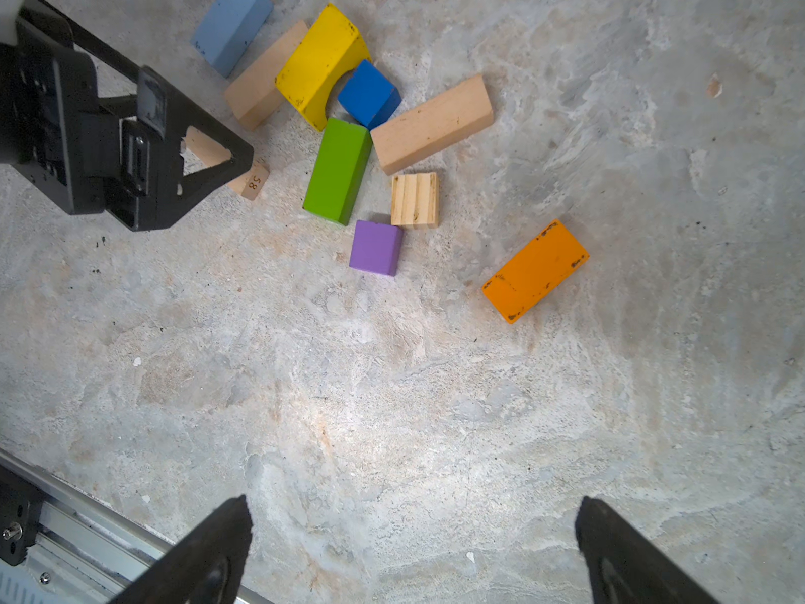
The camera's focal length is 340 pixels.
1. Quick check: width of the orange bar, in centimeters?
The orange bar has a width of 2.8 cm.
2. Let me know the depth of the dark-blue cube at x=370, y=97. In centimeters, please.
Seen from the camera, the dark-blue cube at x=370, y=97 lies at a depth of 21.9 cm.
